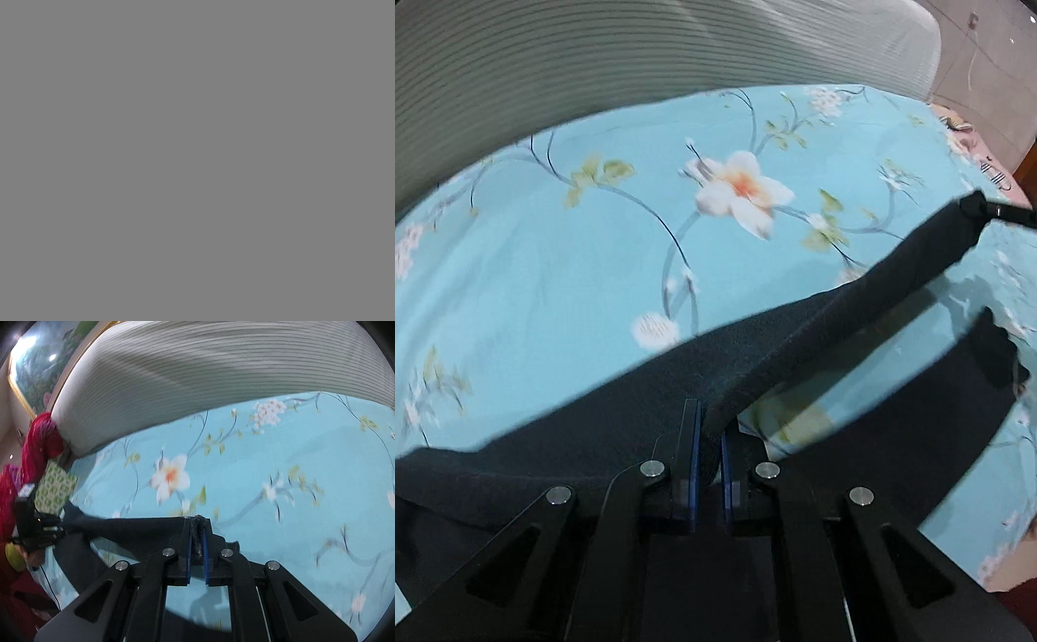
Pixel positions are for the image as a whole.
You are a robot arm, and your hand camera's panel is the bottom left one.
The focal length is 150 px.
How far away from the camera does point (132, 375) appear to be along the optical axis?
0.314m

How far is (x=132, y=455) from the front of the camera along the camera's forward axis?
1.358 feet

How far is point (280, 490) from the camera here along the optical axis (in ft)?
0.672

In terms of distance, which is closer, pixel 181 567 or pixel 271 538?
pixel 181 567

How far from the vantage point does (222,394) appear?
0.321 metres

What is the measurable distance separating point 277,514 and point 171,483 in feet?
0.664

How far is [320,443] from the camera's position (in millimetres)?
198

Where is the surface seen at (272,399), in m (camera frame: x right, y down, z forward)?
(0.180, -0.199, 0.287)

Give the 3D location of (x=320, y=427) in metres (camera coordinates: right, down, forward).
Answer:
(0.246, -0.111, 0.207)

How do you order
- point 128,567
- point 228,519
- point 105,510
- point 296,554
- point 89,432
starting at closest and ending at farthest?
1. point 128,567
2. point 296,554
3. point 228,519
4. point 105,510
5. point 89,432

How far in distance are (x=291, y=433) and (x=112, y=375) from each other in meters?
0.483

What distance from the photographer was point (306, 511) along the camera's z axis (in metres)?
0.170

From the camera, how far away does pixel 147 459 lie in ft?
1.224

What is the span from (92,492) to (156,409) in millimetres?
370

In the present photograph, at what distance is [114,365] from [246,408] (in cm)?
38.0

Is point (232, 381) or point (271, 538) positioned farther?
point (232, 381)

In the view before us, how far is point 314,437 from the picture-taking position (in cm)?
20.8

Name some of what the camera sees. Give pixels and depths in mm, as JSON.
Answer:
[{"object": "striped grey headboard", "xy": [210, 383], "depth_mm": 306}]
